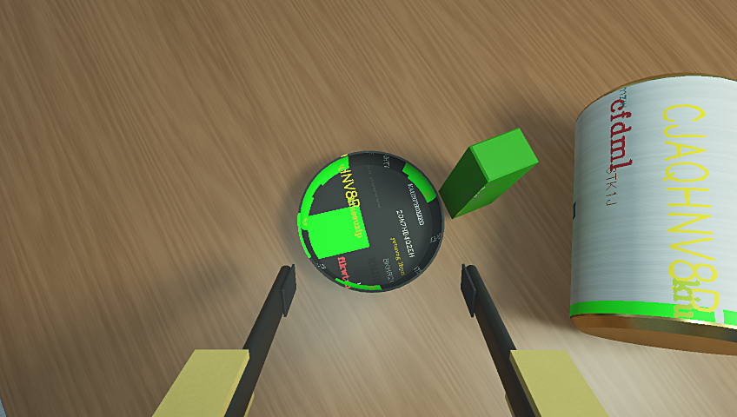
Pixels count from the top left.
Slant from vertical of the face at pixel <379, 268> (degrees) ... 90
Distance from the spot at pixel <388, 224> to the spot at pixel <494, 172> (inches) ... 2.6
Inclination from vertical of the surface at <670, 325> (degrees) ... 35
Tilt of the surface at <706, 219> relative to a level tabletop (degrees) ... 17
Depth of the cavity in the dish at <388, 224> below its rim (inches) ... 0.4
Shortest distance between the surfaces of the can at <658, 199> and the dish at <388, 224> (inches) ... 2.4
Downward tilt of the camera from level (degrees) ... 73
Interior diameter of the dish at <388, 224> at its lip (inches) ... 2.8
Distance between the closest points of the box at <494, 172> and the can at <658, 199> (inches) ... 1.2
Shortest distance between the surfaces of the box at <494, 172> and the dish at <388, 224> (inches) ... 0.2
